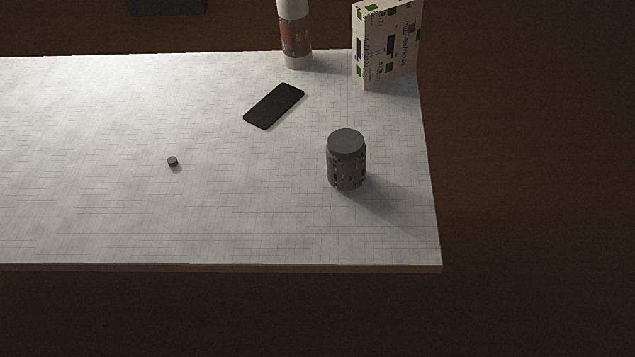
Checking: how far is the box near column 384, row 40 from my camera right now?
1.17 m
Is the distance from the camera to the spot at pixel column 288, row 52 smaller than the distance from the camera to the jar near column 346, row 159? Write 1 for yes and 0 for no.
0
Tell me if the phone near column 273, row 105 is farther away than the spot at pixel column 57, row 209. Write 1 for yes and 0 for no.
1
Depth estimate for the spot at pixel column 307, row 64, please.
1.32 m
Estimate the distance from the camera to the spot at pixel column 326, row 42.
2.62 m
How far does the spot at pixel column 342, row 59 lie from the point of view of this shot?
1.34 m
